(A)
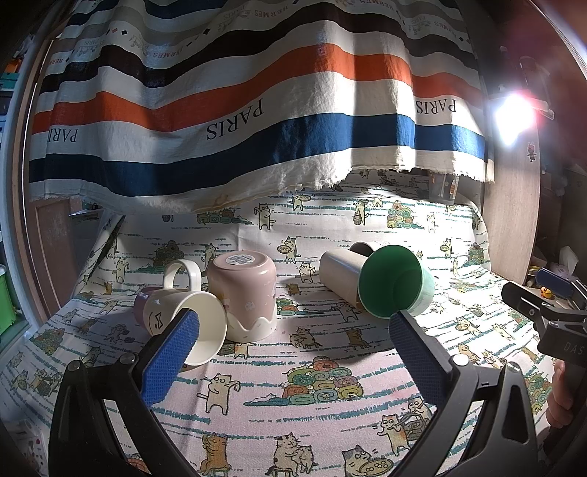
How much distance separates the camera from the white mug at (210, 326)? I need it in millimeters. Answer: 230
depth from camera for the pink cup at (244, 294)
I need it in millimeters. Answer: 227
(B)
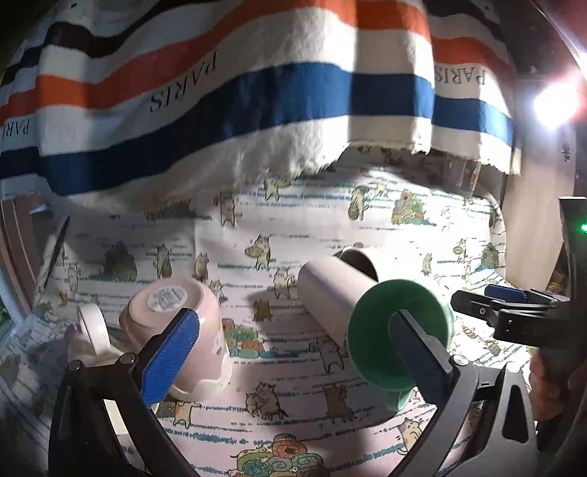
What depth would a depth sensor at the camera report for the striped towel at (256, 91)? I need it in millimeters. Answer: 170
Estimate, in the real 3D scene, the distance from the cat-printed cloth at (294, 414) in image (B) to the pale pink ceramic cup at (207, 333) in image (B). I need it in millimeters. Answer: 102
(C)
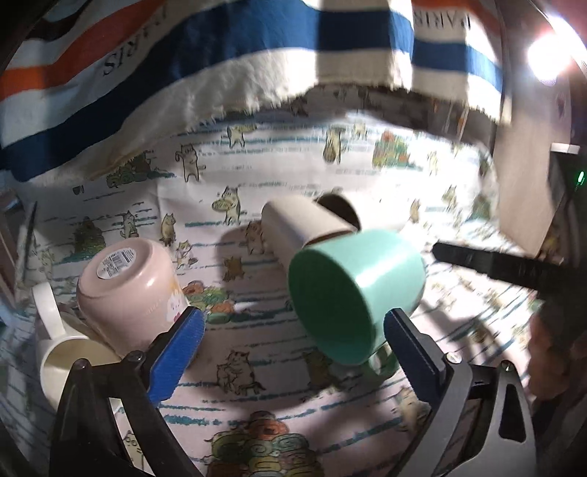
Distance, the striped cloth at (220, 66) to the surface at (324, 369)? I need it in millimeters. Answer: 253
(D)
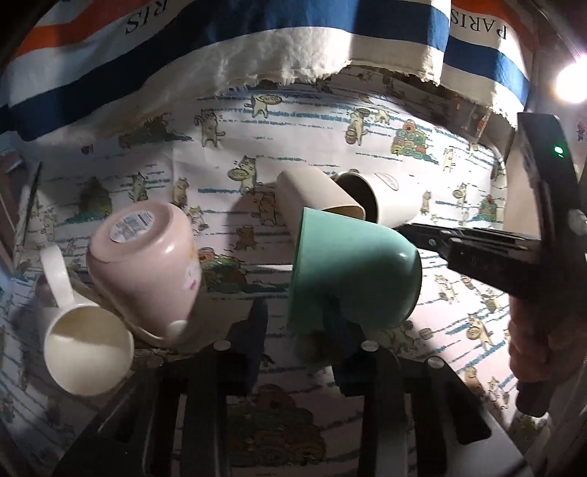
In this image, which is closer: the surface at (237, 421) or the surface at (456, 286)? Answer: surface at (237, 421)
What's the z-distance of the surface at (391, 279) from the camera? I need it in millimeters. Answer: 119
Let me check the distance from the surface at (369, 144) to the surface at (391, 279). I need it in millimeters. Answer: 239
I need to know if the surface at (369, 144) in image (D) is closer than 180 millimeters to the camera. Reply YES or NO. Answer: NO
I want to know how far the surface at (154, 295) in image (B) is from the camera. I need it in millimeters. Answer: 152
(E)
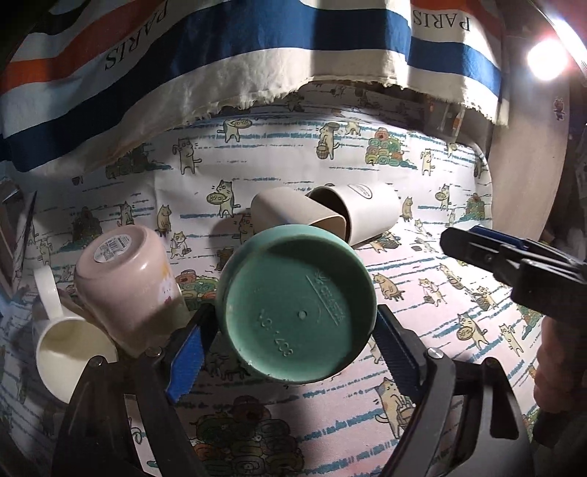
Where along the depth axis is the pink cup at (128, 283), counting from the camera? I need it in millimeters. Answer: 109
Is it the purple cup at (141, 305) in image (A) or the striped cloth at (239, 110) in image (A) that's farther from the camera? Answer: striped cloth
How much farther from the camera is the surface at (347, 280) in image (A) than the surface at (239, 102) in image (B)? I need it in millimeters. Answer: 147
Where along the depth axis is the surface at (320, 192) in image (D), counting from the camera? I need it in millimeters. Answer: 219
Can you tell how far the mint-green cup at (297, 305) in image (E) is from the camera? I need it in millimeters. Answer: 96
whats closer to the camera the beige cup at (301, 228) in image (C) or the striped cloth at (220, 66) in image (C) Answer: striped cloth
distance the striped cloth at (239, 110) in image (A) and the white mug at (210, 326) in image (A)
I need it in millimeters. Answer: 348
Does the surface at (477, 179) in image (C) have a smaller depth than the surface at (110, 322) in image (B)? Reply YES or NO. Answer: NO
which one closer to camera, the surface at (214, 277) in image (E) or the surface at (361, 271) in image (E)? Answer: surface at (361, 271) in image (E)
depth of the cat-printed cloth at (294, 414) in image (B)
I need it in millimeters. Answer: 152
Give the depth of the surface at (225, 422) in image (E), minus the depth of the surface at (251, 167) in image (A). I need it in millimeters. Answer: -203
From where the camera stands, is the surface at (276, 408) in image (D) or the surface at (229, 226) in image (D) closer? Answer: surface at (276, 408) in image (D)
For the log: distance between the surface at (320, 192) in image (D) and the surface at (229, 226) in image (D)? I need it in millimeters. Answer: 122
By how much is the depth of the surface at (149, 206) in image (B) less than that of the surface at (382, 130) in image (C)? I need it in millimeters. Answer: 66
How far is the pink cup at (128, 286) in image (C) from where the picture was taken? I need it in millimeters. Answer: 103
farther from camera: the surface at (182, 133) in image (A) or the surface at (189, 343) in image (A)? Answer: surface at (182, 133) in image (A)
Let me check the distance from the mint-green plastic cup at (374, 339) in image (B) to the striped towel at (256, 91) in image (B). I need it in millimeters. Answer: 243
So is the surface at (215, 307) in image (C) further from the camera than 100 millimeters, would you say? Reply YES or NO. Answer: YES
